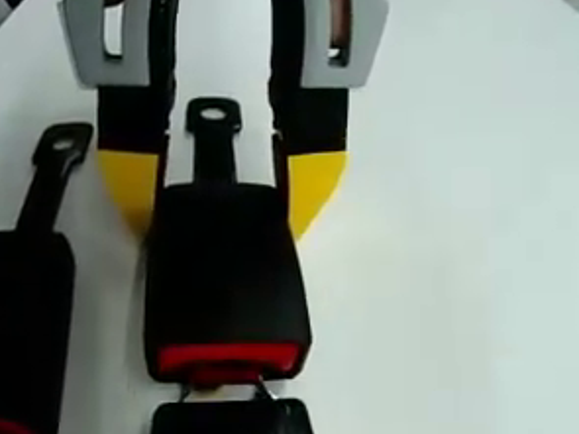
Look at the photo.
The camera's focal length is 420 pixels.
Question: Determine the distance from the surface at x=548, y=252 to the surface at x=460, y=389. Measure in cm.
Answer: 11.9 cm

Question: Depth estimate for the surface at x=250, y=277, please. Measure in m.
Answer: 0.136 m

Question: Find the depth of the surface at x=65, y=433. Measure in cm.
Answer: 11.4 cm

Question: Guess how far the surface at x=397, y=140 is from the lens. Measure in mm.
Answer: 246 mm

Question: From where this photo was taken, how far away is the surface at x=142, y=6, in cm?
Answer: 11.1 cm

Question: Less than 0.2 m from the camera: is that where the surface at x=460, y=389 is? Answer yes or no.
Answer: yes

